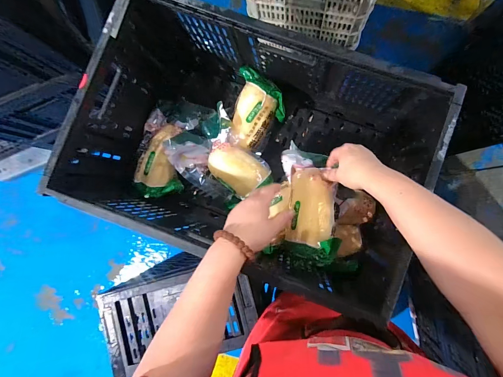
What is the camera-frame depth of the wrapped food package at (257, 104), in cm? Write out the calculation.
Edge pixels: (264, 77), (252, 151)
Real span across the line of sight: about 16.7 cm
Span in the image = sqrt((264 - 252)^2 + (151 - 77)^2) = 75 px
Focal length: about 280 px
Depth = focal length * real span / span in the image = 280 * 16.7 / 75 = 62.3 cm
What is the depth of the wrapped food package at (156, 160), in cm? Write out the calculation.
Edge pixels: (158, 108), (158, 197)
Real span across the line of sight: about 19.8 cm
Span in the image = 197 - 108 = 89 px
Depth = focal length * real span / span in the image = 280 * 19.8 / 89 = 62.3 cm
